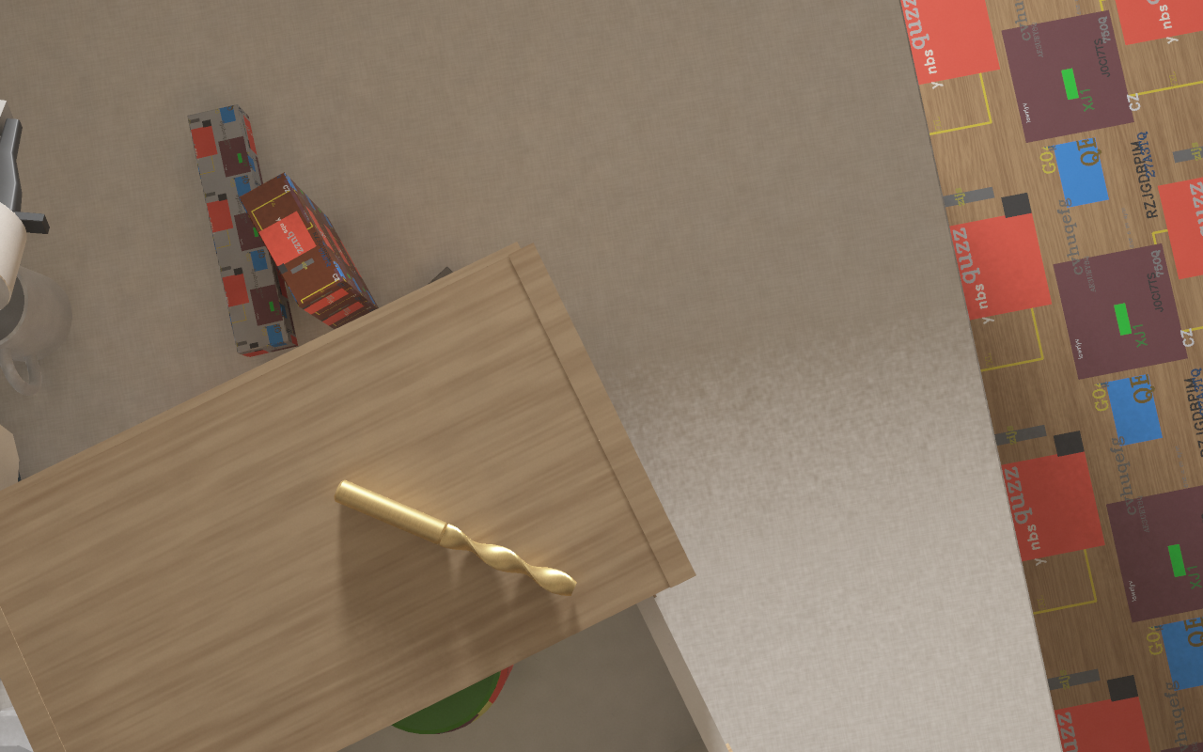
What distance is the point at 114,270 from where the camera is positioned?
51.38 inches

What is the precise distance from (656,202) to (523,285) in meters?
0.692

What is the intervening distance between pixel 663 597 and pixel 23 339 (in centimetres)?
56.9

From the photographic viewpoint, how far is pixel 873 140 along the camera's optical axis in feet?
4.316

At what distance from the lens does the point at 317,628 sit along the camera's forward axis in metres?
0.621

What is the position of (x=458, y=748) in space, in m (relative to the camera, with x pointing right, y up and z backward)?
(-0.071, -0.184, -0.743)

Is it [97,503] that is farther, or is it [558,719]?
[558,719]

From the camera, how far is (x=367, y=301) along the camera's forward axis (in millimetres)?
1232

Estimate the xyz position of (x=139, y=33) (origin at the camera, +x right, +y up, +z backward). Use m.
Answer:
(-0.405, 0.301, -1.322)

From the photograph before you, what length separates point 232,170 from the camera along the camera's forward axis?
1.270 meters

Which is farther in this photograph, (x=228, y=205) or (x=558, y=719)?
(x=228, y=205)

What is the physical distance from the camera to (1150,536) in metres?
2.125

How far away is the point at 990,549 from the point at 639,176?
1.444ft

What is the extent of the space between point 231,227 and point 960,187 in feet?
4.038

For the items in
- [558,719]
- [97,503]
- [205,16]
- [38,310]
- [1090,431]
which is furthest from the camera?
[1090,431]

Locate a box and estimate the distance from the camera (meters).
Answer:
(307,252), 1.120 meters

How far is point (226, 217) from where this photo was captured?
4.155 ft

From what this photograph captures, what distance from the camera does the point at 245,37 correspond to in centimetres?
132.2
